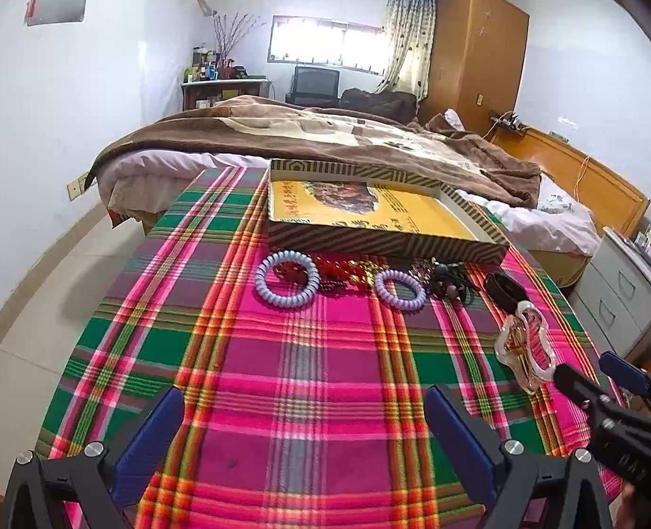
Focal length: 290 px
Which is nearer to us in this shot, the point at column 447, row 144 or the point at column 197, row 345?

the point at column 197, row 345

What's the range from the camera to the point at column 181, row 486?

10.8 centimetres

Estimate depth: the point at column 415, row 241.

31.7 centimetres

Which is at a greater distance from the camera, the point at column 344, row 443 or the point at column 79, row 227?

the point at column 79, row 227

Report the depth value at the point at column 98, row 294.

84.0 centimetres

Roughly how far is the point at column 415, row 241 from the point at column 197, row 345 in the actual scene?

24.8 centimetres

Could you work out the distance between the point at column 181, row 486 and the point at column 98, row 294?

106.7 centimetres

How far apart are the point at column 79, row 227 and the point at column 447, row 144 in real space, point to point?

218.5 centimetres

